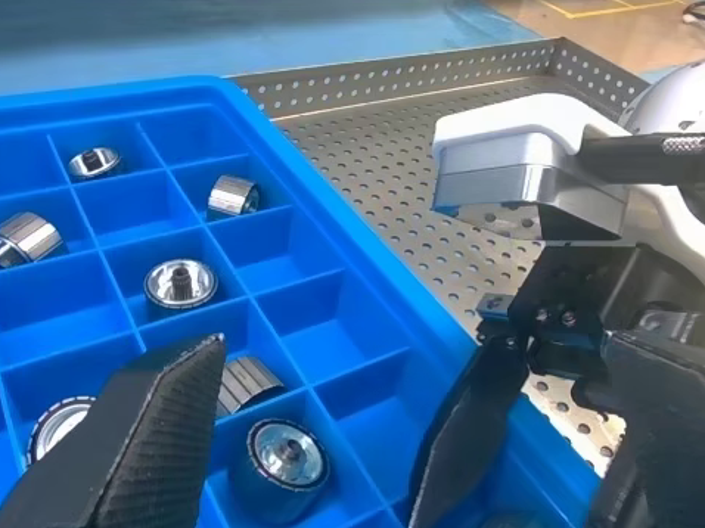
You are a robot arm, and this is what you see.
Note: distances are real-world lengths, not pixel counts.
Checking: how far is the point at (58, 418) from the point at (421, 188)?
29.7cm

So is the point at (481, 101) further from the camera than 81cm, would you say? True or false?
false

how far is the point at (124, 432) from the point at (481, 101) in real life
55.0cm

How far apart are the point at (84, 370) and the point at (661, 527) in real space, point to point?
21.6cm

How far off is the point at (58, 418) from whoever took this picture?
21.0cm

